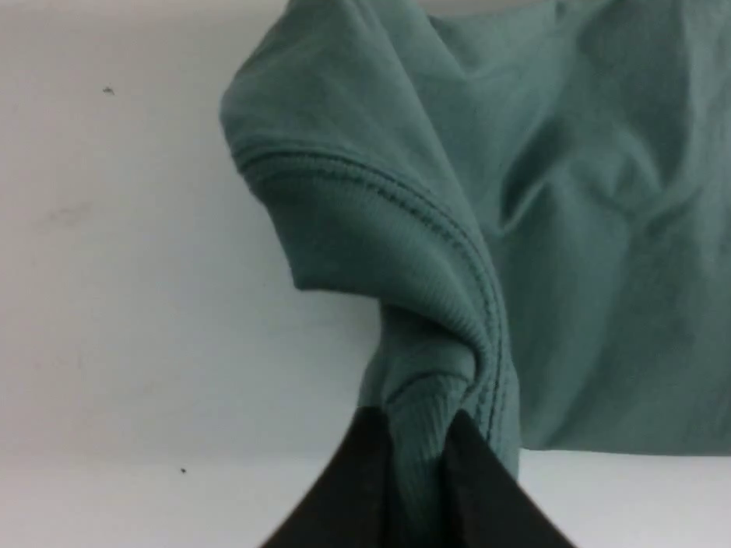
real distance the spot at pixel (325, 535) to the spot at pixel (216, 235) - 22.6 centimetres.
real distance the spot at pixel (548, 479) to the spot at pixel (43, 182) - 26.1 centimetres.
real distance the spot at pixel (93, 297) to the spot at pixel (574, 391) - 20.5 centimetres.
the spot at pixel (43, 182) compared to the spot at pixel (548, 479), nearer - The spot at pixel (43, 182).
more distant of the spot at pixel (325, 535) / the spot at pixel (631, 414) - The spot at pixel (631, 414).
the spot at pixel (216, 235) depth value - 29.2 centimetres.
